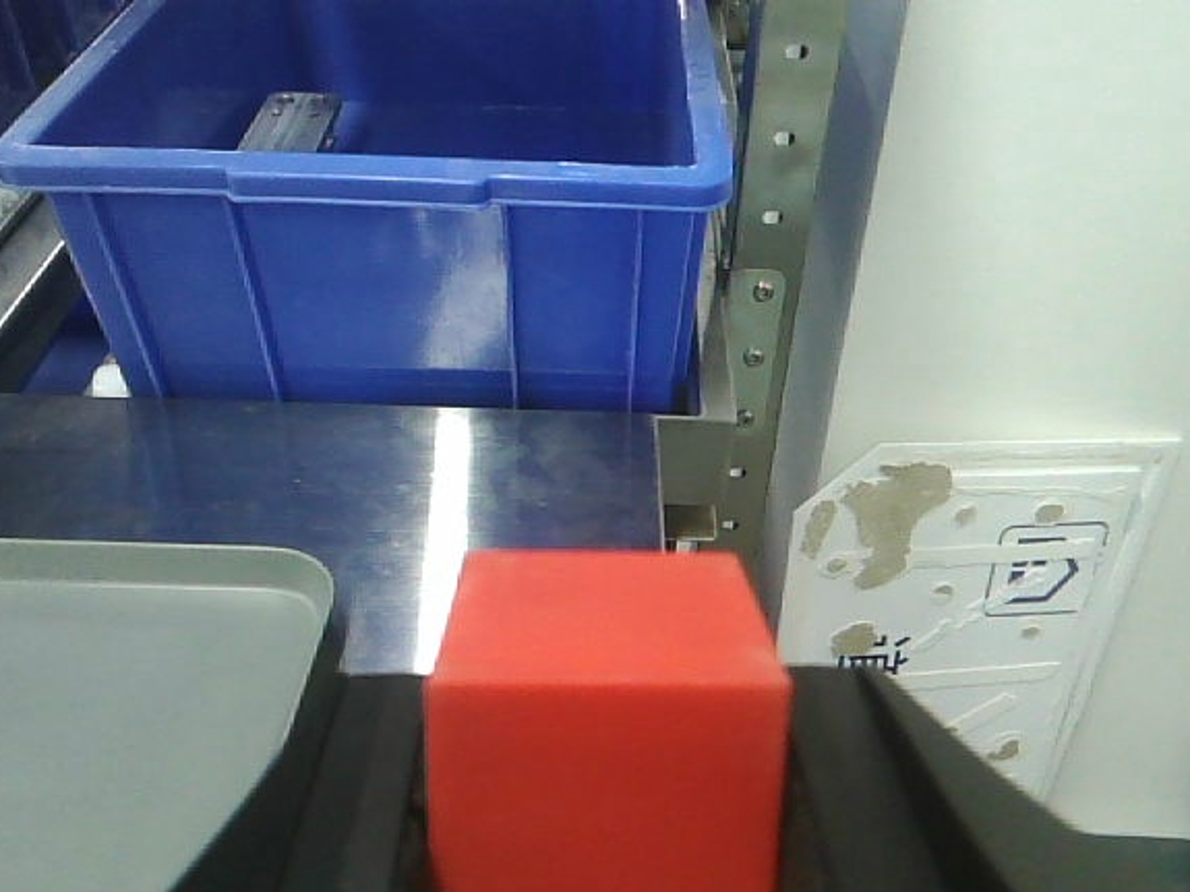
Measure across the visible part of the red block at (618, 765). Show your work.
Physical size ≈ 3.0 cm
Opposite edges: (428, 764), (782, 767)
Apparent size = √((782 − 428)² + (767 − 764)²) = 354 px
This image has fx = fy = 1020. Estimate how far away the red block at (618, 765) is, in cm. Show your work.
Depth = focal length × physical size / apparent size = 1020 × 3.0 / 354 = 8.6 cm
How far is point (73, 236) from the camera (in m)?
0.508
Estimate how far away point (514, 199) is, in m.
0.479
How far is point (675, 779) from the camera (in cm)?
8.7
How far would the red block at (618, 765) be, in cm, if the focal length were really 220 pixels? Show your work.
Depth = focal length × physical size / apparent size = 220 × 3.0 / 354 = 1.9 cm
